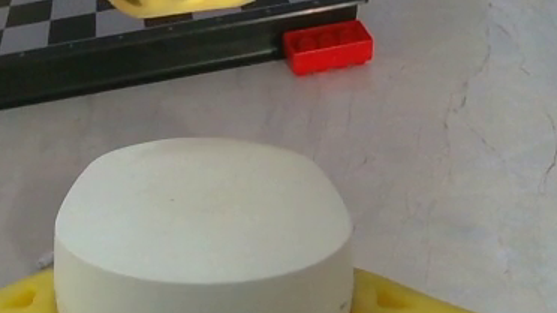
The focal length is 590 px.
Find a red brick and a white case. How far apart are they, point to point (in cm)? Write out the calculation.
Red brick: at (328, 44), depth ~ 45.8 cm
White case: at (202, 249), depth ~ 6.5 cm
Offset in the image plane ~ 11.1 cm
Depth offset = 45.8 - 6.5 = 39.3 cm
Distance = sqrt(offset in the image plane**2 + depth offset**2) = sqrt(11.1**2 + 39.3**2) = 40.8 cm
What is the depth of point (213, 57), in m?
0.483
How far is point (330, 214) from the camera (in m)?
0.072
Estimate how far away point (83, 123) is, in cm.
45.3
